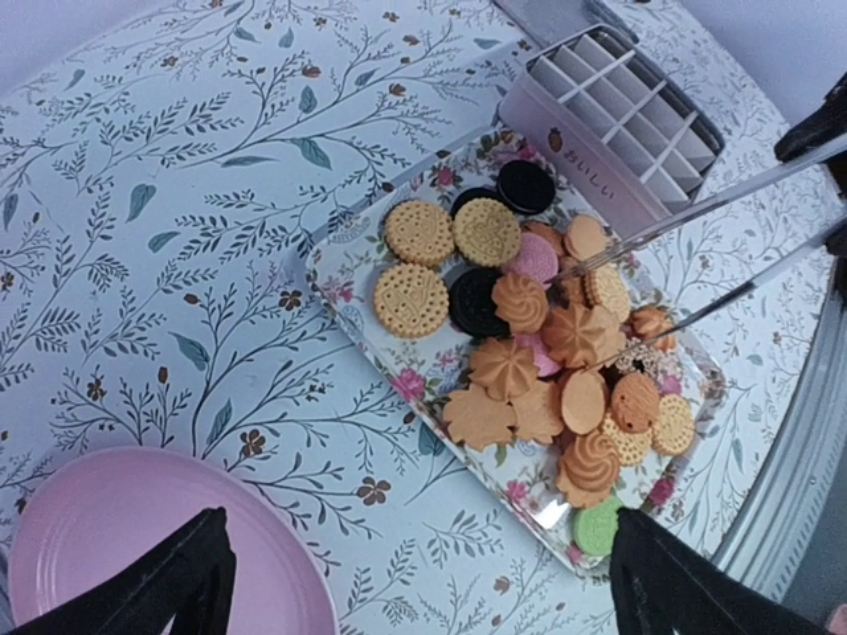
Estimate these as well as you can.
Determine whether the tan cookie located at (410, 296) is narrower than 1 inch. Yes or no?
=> No
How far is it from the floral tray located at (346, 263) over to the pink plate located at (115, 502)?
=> Roughly 8.0 inches
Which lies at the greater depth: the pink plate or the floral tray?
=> The floral tray
